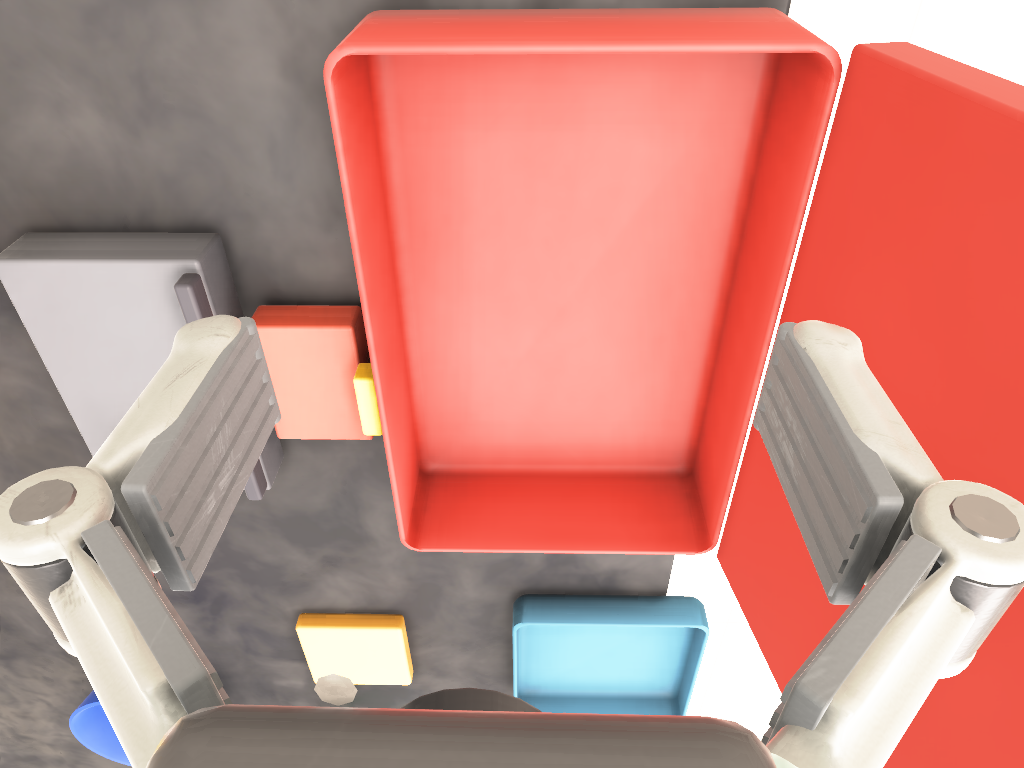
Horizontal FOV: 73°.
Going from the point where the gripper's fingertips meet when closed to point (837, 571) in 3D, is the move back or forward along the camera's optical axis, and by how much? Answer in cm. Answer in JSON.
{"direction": "back", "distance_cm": 3.3}

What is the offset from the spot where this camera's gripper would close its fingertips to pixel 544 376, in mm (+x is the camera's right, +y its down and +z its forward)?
(16, -1, 222)

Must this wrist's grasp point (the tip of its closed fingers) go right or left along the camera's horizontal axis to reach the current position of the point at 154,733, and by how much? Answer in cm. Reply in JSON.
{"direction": "left", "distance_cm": 3.9}

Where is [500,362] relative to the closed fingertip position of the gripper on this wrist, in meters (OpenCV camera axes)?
(-0.006, -0.008, 0.217)

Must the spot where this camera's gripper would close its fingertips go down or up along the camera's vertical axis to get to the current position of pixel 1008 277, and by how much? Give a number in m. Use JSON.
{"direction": "up", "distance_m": 0.022}

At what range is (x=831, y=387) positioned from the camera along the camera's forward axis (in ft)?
0.36

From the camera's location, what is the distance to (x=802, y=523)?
0.381 ft

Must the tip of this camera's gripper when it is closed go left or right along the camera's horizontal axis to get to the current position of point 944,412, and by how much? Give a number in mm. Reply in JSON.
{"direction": "right", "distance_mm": 114}

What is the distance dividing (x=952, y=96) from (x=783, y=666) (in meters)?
0.22

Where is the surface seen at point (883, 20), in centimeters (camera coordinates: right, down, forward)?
(47.9, -46.9, 89.9)

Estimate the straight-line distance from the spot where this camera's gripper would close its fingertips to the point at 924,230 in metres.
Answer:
0.12

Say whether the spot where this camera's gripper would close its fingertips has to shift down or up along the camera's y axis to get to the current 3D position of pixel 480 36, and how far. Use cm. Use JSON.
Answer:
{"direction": "up", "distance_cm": 10.6}

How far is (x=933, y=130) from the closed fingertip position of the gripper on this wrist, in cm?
13.1

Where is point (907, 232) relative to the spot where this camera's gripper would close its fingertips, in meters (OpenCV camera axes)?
(0.108, -0.039, 0.056)

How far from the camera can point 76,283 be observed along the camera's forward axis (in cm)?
30.2

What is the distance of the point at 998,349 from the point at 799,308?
0.09m

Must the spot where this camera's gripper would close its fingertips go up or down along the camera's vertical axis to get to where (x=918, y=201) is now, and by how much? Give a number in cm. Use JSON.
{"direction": "up", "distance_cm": 4.6}

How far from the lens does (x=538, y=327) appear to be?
1.115ft

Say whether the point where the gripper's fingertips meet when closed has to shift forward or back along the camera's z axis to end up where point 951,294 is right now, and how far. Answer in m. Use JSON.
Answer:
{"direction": "forward", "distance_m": 0.042}

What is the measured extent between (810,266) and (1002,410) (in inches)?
3.54
